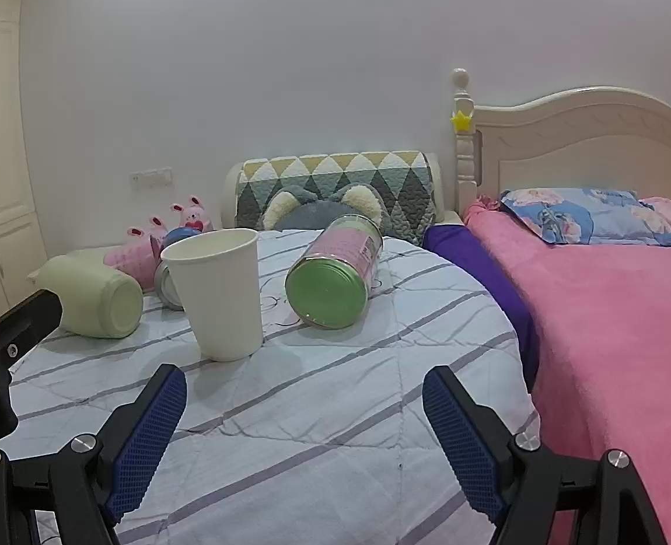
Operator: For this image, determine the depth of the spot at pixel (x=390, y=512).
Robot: ~13.6 cm
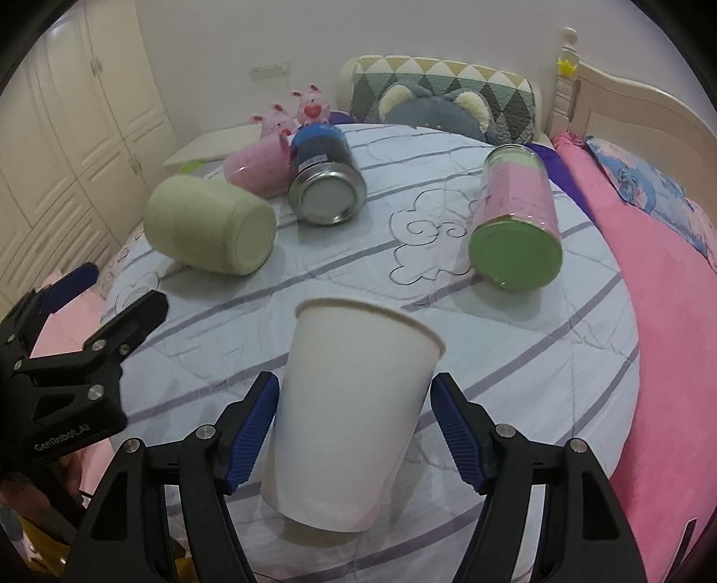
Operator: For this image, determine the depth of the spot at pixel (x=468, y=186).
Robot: ~25.8 cm
